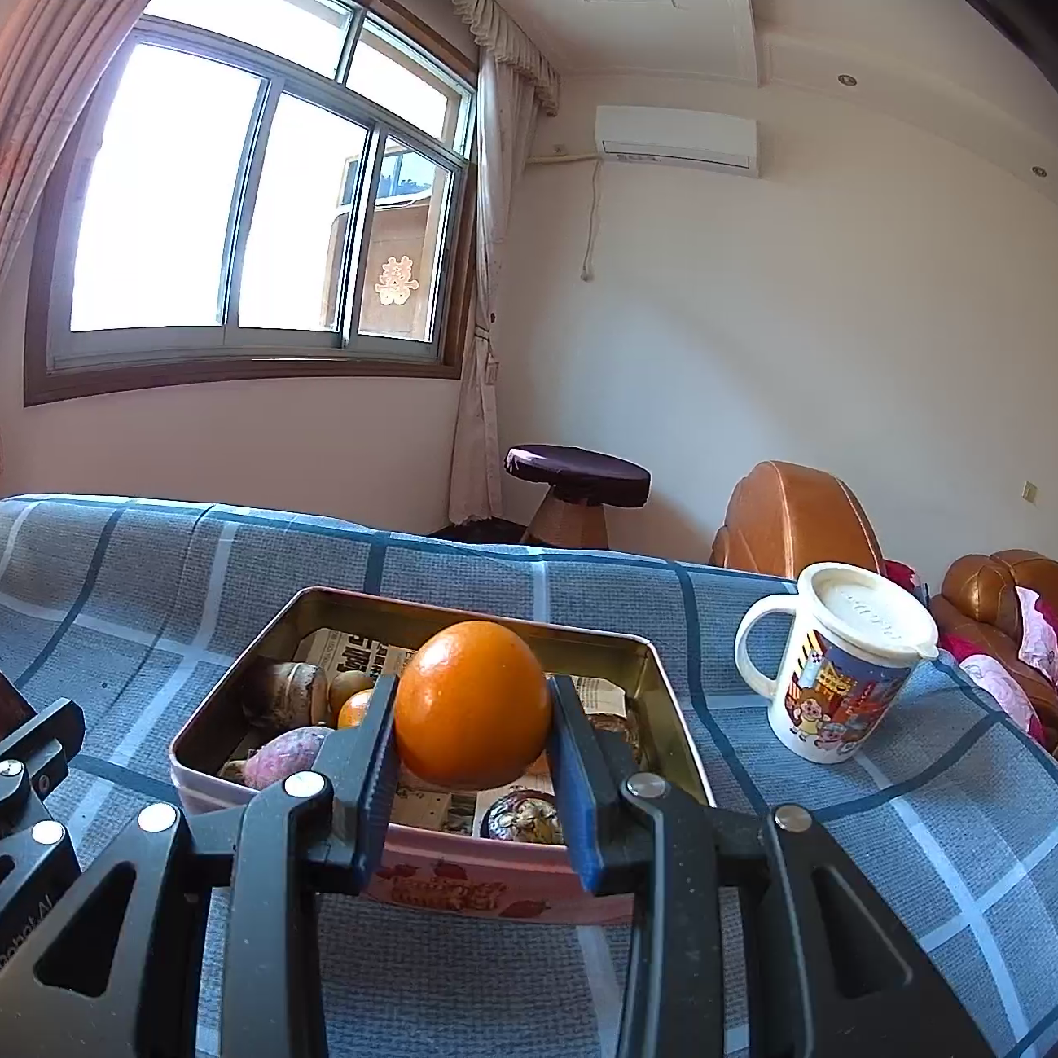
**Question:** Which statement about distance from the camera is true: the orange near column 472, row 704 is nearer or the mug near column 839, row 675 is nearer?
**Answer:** The orange is nearer

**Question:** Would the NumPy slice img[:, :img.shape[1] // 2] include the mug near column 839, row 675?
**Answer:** No

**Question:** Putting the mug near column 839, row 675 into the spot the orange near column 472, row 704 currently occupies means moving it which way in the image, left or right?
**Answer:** Left

